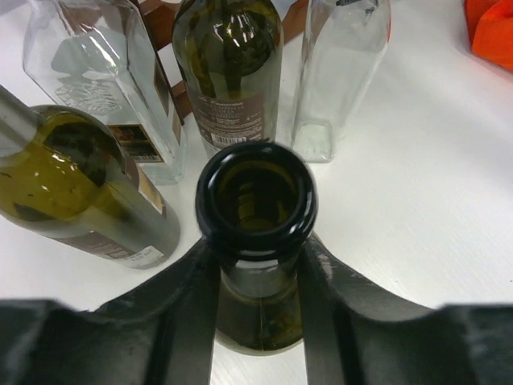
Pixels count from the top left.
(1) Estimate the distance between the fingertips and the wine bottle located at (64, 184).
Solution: 105 mm
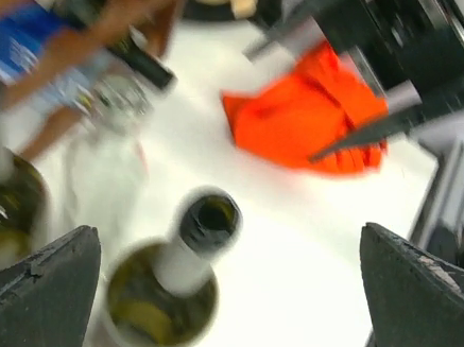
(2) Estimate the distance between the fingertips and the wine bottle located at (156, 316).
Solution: 146 mm
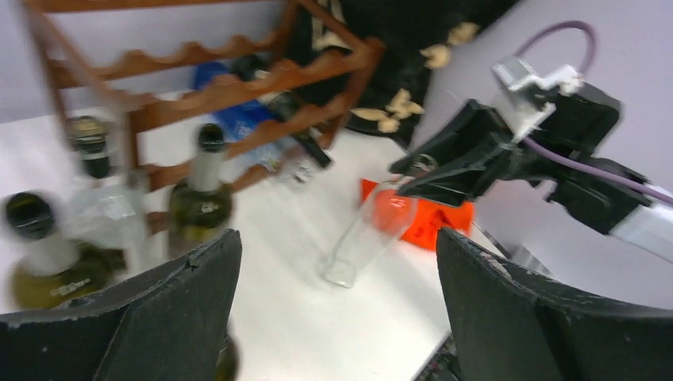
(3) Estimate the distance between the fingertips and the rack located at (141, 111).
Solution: 272 mm
